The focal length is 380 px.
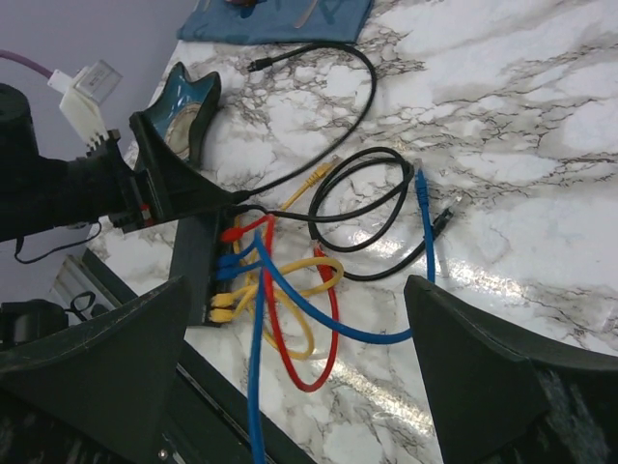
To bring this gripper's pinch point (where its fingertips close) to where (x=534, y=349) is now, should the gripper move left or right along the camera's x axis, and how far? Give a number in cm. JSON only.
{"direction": "right", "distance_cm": 5.1}

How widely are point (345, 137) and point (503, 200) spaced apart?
178 millimetres

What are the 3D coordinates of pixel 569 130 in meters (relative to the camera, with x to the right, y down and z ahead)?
(0.195, -0.078, 0.283)

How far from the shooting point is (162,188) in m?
0.34

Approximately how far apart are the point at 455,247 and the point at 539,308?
0.07m

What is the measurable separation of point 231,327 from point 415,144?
0.28 metres

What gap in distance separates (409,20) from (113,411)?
443 millimetres

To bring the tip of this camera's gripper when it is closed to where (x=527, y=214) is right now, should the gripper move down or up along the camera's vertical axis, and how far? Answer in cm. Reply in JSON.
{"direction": "up", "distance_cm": 3.5}

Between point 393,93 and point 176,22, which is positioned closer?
point 393,93

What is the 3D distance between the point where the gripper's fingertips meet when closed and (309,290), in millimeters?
226

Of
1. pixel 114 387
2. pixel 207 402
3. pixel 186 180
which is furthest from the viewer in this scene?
pixel 207 402

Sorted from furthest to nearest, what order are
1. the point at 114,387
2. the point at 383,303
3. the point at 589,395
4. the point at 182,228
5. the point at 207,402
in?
the point at 182,228
the point at 207,402
the point at 383,303
the point at 114,387
the point at 589,395

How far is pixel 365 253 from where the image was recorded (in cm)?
35.4

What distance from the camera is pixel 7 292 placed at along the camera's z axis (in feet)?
2.22

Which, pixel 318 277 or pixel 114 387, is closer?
pixel 114 387

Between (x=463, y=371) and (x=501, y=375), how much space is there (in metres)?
0.02

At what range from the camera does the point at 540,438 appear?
0.07 metres

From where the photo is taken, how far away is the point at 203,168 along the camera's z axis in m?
0.55

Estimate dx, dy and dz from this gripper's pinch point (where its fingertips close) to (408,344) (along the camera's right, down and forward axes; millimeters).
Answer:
(85, 70, 157)

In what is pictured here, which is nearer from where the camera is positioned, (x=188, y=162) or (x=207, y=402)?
(x=207, y=402)

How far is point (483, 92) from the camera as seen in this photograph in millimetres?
332

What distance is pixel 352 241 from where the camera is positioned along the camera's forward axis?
0.37 m

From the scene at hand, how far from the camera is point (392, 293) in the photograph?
32.7 centimetres

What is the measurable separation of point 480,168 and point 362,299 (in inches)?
5.90

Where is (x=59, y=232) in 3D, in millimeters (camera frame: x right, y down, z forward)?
(-476, -3, 707)

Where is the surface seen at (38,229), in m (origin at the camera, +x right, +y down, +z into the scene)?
(-0.231, -0.004, 0.316)

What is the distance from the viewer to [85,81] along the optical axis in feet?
1.09
